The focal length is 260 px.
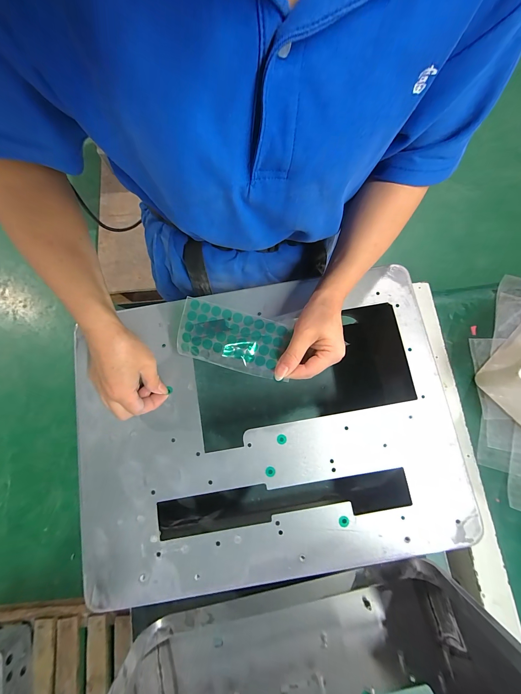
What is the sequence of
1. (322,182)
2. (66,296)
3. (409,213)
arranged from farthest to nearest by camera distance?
(409,213), (66,296), (322,182)

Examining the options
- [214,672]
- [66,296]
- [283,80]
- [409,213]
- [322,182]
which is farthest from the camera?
[214,672]

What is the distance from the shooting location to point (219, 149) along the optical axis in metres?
0.184

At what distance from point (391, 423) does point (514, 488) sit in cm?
28.7

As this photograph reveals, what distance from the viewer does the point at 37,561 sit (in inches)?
42.91

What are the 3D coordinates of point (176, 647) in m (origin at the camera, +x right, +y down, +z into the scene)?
(-0.126, 0.450, 0.393)

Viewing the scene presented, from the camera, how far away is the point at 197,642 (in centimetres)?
39.7

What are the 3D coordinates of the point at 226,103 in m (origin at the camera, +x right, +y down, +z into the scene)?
(-0.022, -0.154, 0.166)

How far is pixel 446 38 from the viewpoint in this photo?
0.164 m

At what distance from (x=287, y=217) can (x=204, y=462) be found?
0.286 meters

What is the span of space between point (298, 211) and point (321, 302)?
9.1cm

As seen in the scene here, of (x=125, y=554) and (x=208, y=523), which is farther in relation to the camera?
(x=208, y=523)

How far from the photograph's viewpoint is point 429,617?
401 millimetres

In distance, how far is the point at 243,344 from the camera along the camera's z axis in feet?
0.977

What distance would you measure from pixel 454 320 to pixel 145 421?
0.540 m

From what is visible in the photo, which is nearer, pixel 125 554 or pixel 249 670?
pixel 125 554

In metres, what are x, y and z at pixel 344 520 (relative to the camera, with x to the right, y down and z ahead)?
(0.096, 0.200, 0.303)

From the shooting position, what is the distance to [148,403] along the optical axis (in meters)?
0.309

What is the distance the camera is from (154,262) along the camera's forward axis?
42.4cm

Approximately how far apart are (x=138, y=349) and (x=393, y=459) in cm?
31.9

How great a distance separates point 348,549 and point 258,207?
0.373 meters

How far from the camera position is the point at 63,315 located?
50.65 inches

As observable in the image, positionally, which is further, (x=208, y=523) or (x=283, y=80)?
(x=208, y=523)
